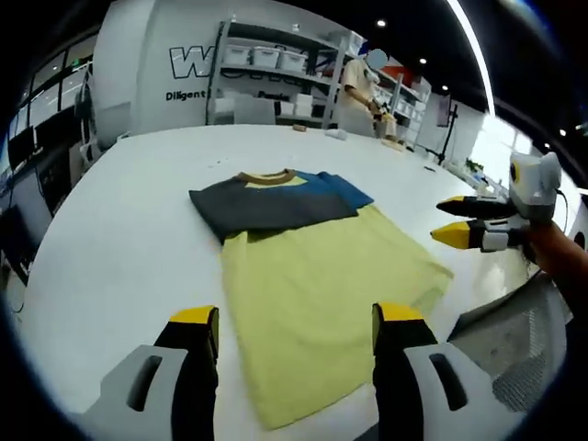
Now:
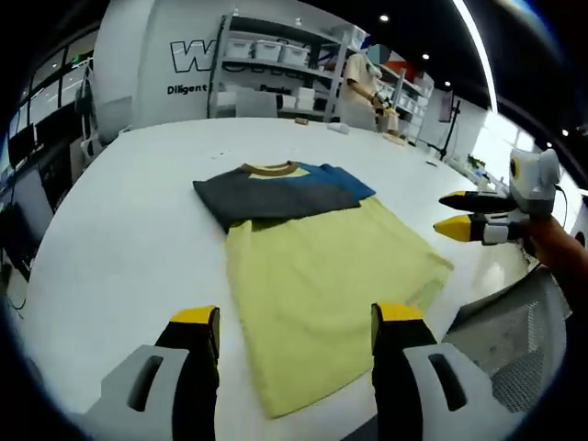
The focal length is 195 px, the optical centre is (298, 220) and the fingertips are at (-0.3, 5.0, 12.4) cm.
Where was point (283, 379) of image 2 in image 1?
[280, 391]
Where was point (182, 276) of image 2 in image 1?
[178, 286]
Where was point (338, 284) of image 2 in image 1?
[335, 295]
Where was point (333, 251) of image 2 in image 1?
[331, 261]
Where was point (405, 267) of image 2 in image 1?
[403, 276]
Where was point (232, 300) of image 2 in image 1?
[228, 312]
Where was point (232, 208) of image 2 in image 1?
[228, 218]
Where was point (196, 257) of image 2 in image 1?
[191, 268]
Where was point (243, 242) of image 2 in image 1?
[239, 253]
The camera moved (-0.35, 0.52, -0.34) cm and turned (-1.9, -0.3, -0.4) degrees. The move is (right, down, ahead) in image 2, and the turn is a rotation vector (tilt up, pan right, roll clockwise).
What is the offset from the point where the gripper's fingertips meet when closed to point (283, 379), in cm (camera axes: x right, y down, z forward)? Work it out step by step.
In image 1: (280, 391)
Lens distortion: too large to triangulate
Estimated depth ≈ 12.7 cm
Right of the camera ≈ -1.3 cm
Down from the camera ≈ 13.8 cm
Offset = (right, down, depth) − fingertips = (-1.3, 13.8, 12.7) − (-0.3, 5.0, 12.4) = (-1.0, 8.8, 0.3) cm
Is that point where the fingertips would close? no
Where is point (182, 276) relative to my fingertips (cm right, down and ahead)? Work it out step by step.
In image 1: (178, 286)
Lens distortion: too large to triangulate
Estimated depth ≈ 18.9 cm
Right of the camera ≈ -13.3 cm
Down from the camera ≈ 6.4 cm
Offset = (right, down, depth) − fingertips = (-13.3, 6.4, 18.9) − (-0.3, 5.0, 12.4) = (-13.0, 1.4, 6.5) cm
Is that point where the fingertips would close? no
